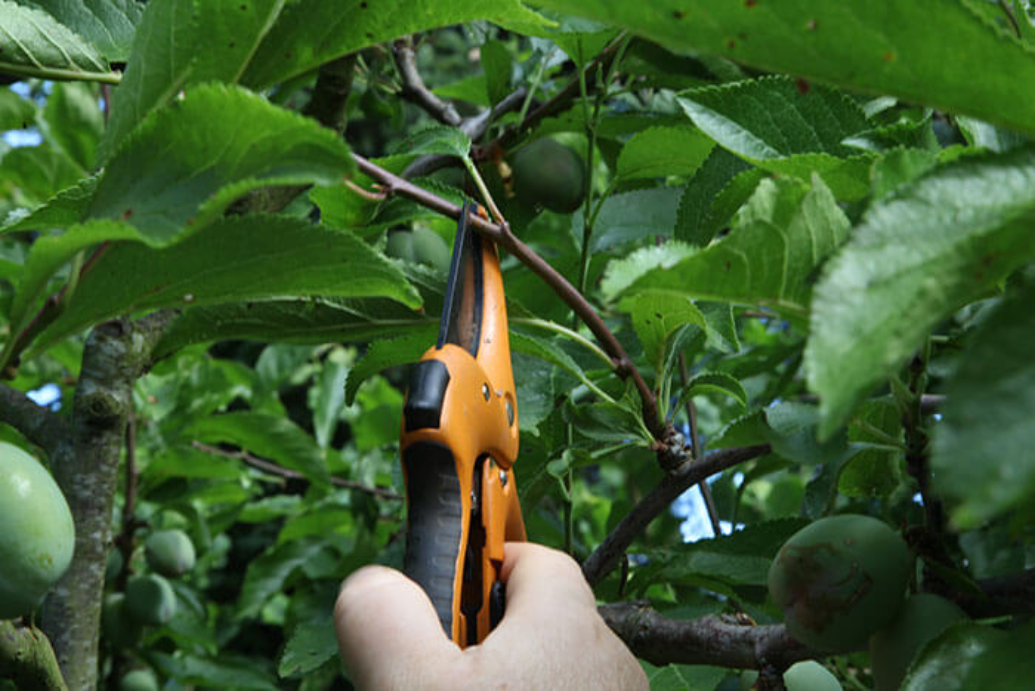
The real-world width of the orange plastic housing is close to 39 millimetres.
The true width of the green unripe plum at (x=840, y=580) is 42 millimetres.
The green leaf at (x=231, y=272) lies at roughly 410 millimetres from the camera.
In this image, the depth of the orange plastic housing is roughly 473 millimetres.
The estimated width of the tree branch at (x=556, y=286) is 5 millimetres.
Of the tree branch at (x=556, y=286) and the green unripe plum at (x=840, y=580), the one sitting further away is the tree branch.
